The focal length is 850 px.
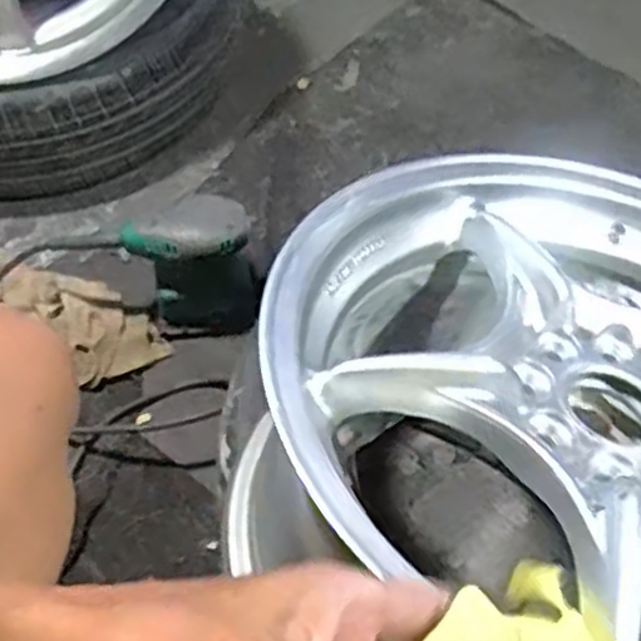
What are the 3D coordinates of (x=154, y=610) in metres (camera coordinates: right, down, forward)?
(-0.049, 0.086, 0.247)

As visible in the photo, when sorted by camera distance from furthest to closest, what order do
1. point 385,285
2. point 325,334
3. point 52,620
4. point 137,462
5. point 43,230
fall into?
point 43,230, point 137,462, point 385,285, point 325,334, point 52,620

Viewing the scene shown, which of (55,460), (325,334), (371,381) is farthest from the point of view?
(325,334)

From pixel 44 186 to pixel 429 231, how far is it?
1.760 ft

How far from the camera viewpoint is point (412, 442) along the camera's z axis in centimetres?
81.5

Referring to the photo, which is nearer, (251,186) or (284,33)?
(251,186)

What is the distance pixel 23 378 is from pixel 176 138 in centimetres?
66.9

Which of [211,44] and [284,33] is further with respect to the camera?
[284,33]

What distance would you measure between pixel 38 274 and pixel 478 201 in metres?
0.512

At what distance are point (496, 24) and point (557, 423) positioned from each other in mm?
838

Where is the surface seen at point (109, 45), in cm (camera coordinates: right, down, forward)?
(-21.2, -27.5, 87.1)

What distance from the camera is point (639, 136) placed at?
1.065m

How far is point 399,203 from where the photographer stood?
0.551 m

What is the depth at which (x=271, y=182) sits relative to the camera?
3.327 feet

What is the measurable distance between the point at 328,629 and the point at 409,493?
53.6 cm

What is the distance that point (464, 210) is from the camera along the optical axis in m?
0.590

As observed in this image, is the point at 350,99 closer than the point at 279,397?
No

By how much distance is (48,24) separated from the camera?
2.940 feet

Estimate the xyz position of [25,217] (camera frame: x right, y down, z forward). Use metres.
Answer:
(-0.335, -0.116, 0.968)

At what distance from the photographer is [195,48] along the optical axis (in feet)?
3.118

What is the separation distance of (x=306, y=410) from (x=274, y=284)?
0.073m

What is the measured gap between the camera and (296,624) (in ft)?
0.858

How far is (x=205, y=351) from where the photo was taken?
859mm
